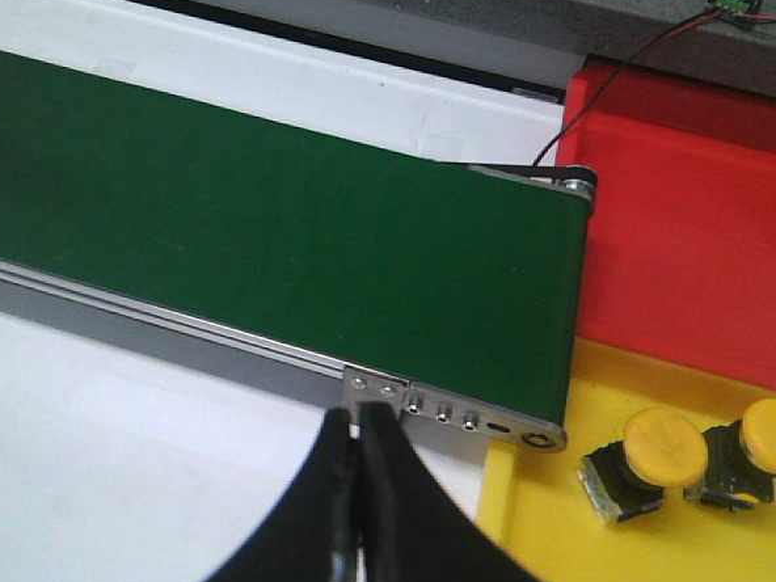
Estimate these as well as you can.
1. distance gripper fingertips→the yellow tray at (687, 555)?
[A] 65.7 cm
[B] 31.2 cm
[B]
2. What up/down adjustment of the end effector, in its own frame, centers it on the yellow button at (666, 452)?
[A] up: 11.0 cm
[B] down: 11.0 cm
[B]
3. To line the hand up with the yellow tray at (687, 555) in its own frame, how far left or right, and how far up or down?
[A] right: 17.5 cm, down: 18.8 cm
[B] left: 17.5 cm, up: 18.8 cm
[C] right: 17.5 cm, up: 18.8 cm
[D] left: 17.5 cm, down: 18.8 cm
[A]
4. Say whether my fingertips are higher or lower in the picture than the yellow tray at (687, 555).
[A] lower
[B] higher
[B]
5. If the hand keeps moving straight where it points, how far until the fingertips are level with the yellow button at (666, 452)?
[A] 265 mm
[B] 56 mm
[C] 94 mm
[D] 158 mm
[D]
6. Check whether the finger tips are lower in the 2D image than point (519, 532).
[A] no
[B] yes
[A]
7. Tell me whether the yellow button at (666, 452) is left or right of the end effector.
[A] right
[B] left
[A]
